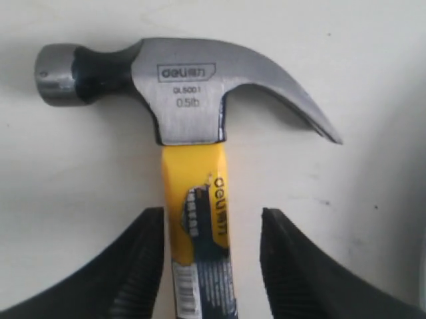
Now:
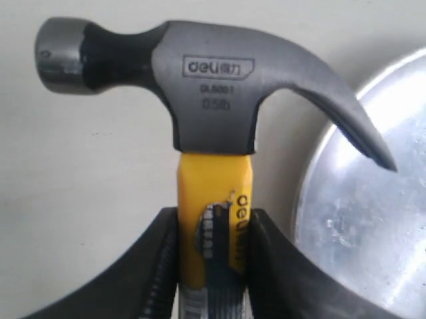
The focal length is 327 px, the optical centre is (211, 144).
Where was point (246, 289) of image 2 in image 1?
on the gripper
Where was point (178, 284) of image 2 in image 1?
on the gripper
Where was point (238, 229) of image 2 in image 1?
moved
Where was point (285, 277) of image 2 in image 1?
on the gripper
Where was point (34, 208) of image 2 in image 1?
[121, 172]
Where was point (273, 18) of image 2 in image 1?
out of view
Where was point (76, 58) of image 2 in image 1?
moved
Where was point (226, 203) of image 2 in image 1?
moved
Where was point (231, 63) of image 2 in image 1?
moved
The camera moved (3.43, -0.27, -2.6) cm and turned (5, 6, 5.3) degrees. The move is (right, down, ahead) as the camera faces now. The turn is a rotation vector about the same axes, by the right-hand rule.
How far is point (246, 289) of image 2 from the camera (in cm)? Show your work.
In image 1: it moves with the camera, so can't triangulate
Depth by eye ~ 10.6 cm
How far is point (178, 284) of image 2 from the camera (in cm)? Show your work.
In image 1: it moves with the camera, so can't triangulate
Depth by eye ~ 10.8 cm
